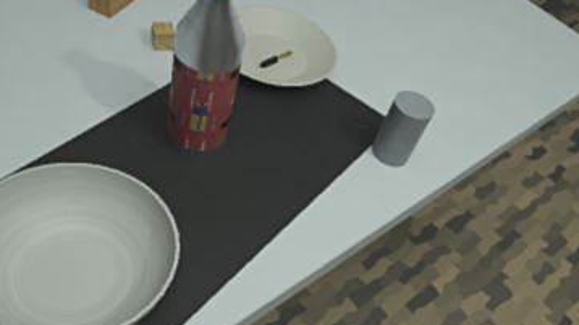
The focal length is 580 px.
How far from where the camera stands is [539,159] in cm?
187.8

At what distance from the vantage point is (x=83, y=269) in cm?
49.7

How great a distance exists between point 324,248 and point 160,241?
6.52 inches

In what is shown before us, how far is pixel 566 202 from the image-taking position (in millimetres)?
1761

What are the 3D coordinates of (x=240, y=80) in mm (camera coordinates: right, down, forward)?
(-62, -102, 729)

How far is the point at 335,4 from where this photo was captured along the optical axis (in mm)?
907

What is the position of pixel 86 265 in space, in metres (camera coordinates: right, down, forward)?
(-0.178, 0.091, 0.500)

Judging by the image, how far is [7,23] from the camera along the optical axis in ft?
2.31

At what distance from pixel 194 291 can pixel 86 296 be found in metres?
0.09

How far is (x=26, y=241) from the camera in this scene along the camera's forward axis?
500 mm

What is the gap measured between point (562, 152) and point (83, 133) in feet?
5.66

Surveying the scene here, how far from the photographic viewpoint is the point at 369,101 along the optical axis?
0.76 m

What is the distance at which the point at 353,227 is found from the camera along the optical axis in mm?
606
